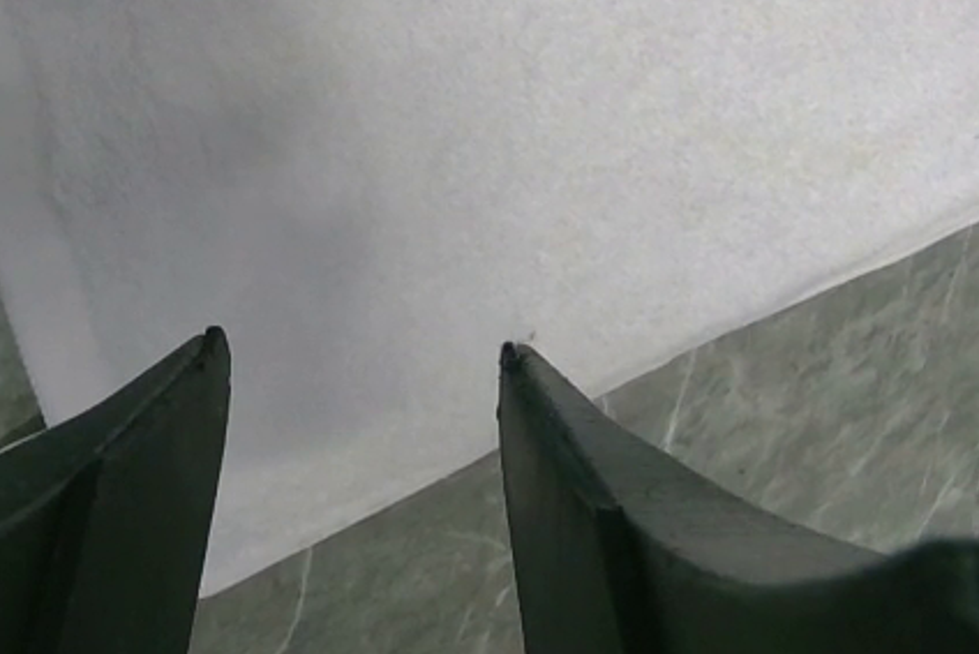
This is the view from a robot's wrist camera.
> By how much should the gripper move forward to bring its tips level with the white terry towel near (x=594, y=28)? (in meters) No need to be exact.
0.14 meters
> Do we move right or left to line up with the white terry towel?
right
